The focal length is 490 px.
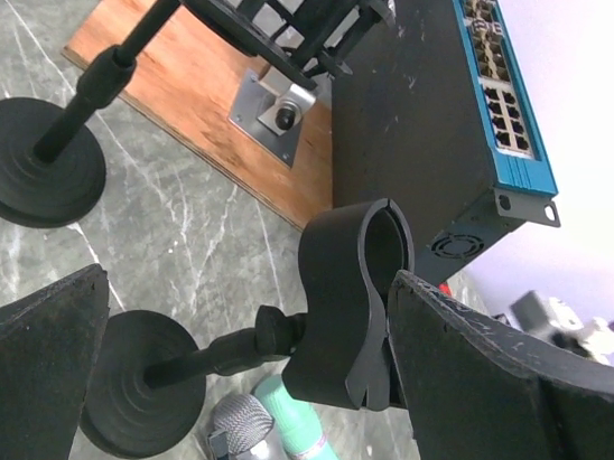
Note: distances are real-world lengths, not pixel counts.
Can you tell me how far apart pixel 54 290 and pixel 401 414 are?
552 mm

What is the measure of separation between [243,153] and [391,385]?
0.36 m

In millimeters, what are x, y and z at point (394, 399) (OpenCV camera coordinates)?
(40, 77, 226)

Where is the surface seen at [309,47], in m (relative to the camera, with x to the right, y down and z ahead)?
(0.001, -0.067, 0.177)

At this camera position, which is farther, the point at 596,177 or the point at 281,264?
the point at 596,177

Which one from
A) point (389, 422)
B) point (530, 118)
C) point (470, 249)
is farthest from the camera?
point (389, 422)

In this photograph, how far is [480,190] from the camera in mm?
312

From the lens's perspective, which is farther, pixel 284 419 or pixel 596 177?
pixel 596 177

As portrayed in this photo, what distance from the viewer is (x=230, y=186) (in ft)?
1.70

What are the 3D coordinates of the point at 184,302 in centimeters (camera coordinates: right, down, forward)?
(-11.0, 6.5, 42.5)

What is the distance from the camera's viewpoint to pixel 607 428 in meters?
0.06

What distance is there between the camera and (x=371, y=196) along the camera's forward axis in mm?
494

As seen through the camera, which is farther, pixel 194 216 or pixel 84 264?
pixel 194 216

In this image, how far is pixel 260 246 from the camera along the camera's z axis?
51.9 cm

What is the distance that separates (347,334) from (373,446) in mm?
378

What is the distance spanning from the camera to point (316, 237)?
9.28 inches

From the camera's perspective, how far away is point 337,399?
0.672ft

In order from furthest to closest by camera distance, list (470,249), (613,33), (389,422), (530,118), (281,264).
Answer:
(613,33) → (389,422) → (281,264) → (470,249) → (530,118)

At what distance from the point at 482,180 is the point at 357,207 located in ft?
0.39

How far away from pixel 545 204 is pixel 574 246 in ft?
1.81

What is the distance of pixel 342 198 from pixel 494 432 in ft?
1.66

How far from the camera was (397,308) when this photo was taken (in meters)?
0.14

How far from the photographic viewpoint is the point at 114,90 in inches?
11.43
